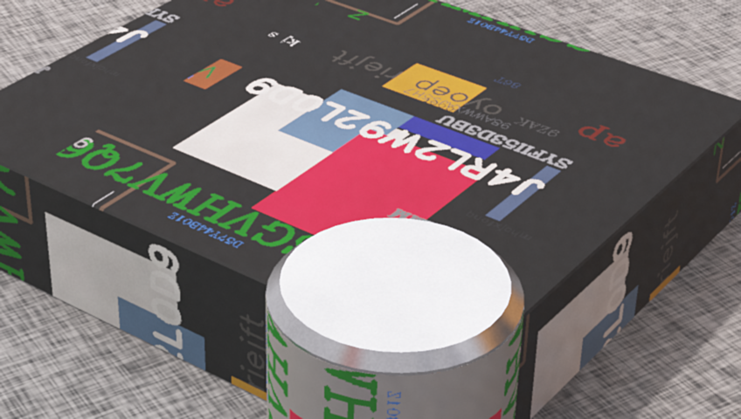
(1) Estimate the camera's range to the point at <174, 248>. Use mm.
Solution: about 616 millimeters
(2) Estimate the camera's range to the point at <363, 25>. Use mm.
Solution: about 758 millimeters
(3) Estimate the camera's range to the point at <609, 249>. Use mm.
Solution: about 625 millimeters
